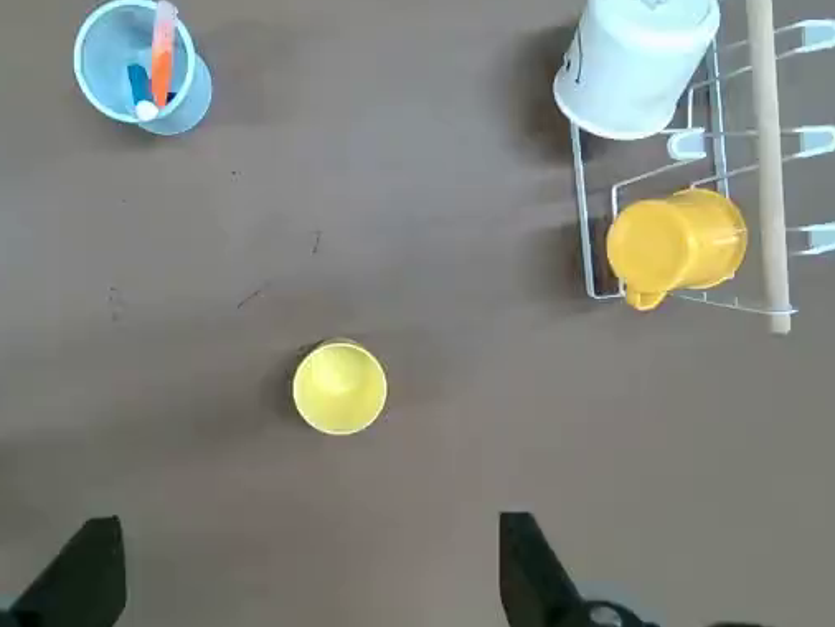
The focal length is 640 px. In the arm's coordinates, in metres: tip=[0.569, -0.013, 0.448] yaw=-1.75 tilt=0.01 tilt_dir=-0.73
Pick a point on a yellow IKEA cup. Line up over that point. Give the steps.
Yellow IKEA cup: pixel (677, 241)
Spot straight below the gripper: (341, 303)
Error right in the image ≈ 0.229 m
Error up in the image ≈ 0.059 m
Image right, in the arm's axes = (cos(yaw), sin(yaw)) = (cos(-1.75), sin(-1.75)) = (-0.178, -0.984)
Image up, in the arm's axes = (-sin(yaw), cos(yaw)) = (0.984, -0.178)
Move = error right × image right + error up × image up = 0.229 × (-0.178, -0.984) + 0.059 × (0.984, -0.178) = (0.017, -0.236) m
Goal = tip + move = (0.569, -0.013) + (0.017, -0.236) = (0.586, -0.249) m
Length of the move = √(0.017² + (-0.236)²) = 0.237 m
Lined up to begin with (within 0.02 m)? 0.237 ≥ 0.02, so no
